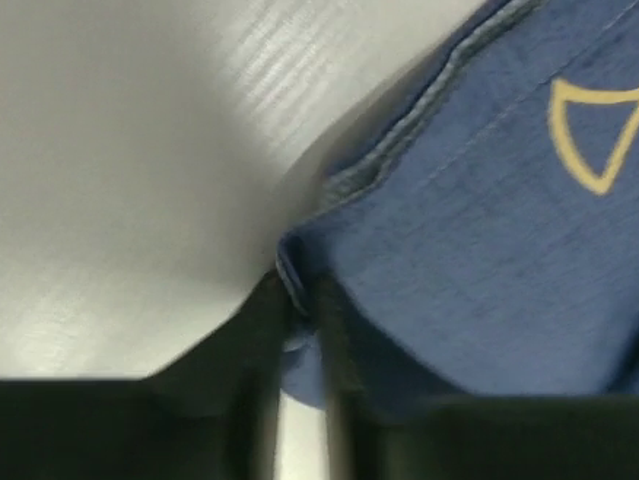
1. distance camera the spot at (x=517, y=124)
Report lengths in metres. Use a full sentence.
The distance from the camera to the spot at (x=517, y=124) is 0.131 m.
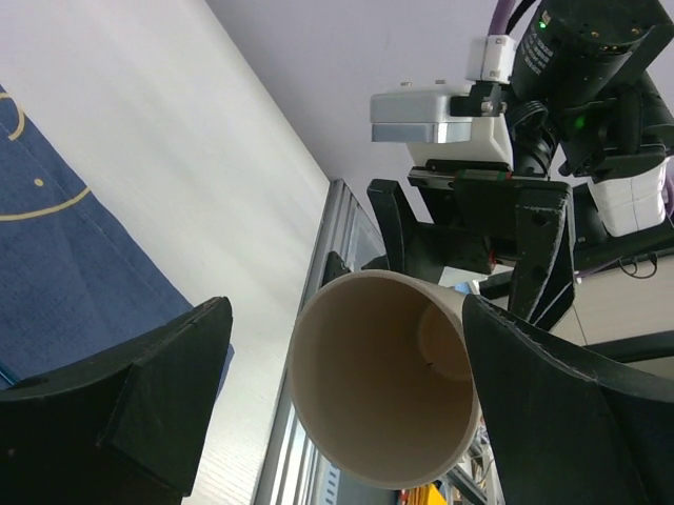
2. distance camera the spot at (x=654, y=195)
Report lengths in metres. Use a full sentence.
The distance from the camera to the spot at (x=654, y=195) is 0.381 m.
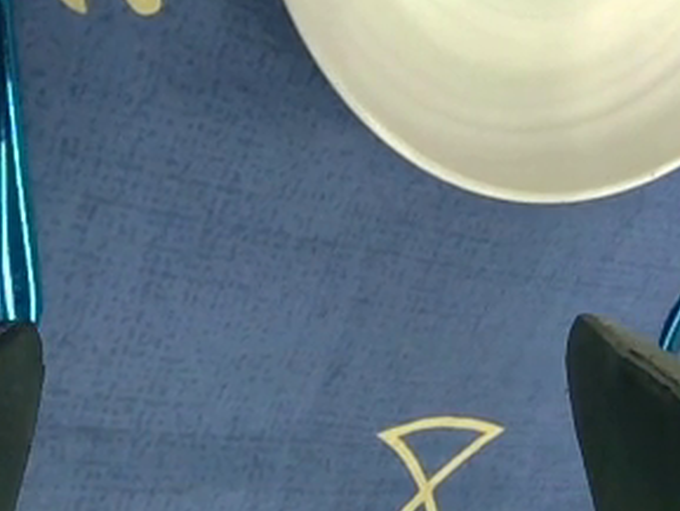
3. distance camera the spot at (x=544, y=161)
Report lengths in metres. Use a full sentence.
The distance from the camera to the spot at (x=544, y=161) is 0.253 m.
